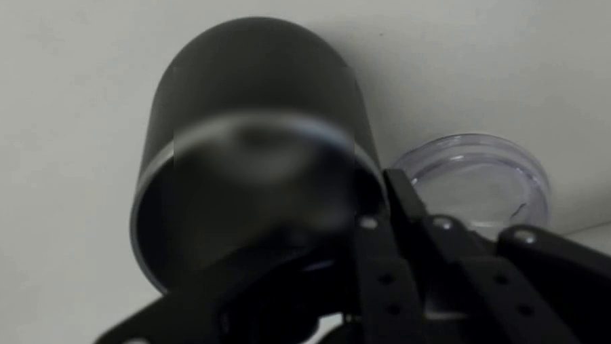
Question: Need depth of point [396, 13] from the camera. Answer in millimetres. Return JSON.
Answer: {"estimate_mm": 222}

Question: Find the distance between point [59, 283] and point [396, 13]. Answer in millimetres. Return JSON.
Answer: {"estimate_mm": 320}

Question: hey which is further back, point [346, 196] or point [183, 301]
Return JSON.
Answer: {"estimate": "point [346, 196]"}

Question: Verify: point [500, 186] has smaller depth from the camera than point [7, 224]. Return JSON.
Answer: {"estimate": true}

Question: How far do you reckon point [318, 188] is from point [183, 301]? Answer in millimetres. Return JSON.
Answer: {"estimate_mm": 51}

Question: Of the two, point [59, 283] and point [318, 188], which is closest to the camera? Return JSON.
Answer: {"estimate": "point [318, 188]"}

